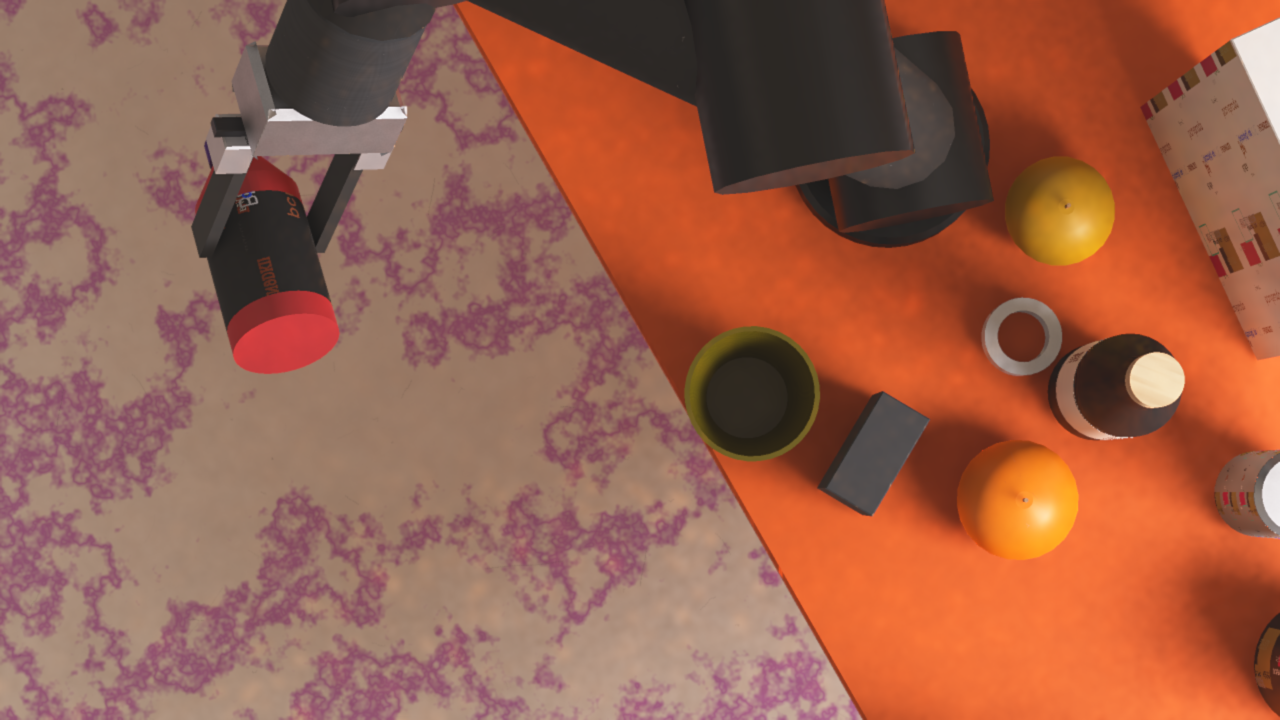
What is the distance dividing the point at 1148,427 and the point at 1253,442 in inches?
6.85

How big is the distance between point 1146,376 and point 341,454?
4.138 feet

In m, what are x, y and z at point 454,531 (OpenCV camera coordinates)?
(-0.168, 0.155, 2.868)

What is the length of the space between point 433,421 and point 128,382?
0.28 m

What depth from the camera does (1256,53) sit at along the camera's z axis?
1.67 metres

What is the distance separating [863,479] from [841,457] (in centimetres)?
2.5

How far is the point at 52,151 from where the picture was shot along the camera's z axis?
9.453 ft

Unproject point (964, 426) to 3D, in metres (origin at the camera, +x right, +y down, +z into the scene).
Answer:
(0.202, 0.041, 1.967)

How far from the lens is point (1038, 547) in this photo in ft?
6.27

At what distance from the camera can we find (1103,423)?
1824 mm

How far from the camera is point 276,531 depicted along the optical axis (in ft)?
9.41

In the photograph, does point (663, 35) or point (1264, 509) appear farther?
point (1264, 509)

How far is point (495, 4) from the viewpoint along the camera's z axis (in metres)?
1.49

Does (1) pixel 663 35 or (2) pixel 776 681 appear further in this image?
(2) pixel 776 681

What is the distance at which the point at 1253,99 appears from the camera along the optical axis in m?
1.69

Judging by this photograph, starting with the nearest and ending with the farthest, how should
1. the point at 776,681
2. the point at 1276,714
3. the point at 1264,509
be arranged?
the point at 1264,509
the point at 1276,714
the point at 776,681

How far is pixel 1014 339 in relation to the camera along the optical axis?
6.462 feet

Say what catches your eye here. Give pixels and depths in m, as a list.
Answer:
- bottle [1116, 388]: 1.784 m
